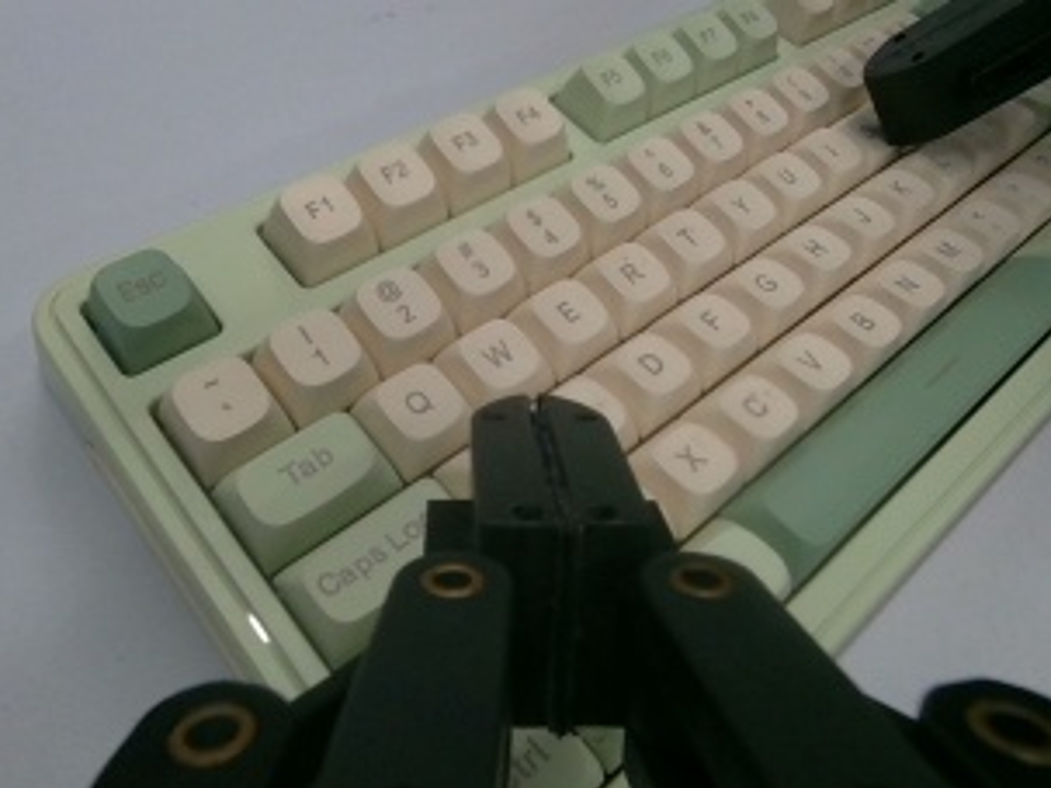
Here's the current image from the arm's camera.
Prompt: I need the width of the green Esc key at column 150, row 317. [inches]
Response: 0.7 inches.

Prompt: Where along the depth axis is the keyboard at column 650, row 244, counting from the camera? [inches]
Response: 6.5 inches.

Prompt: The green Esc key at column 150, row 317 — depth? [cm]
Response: 13.3 centimeters.

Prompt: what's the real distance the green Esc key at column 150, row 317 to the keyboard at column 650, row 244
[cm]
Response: 10.4 centimeters.

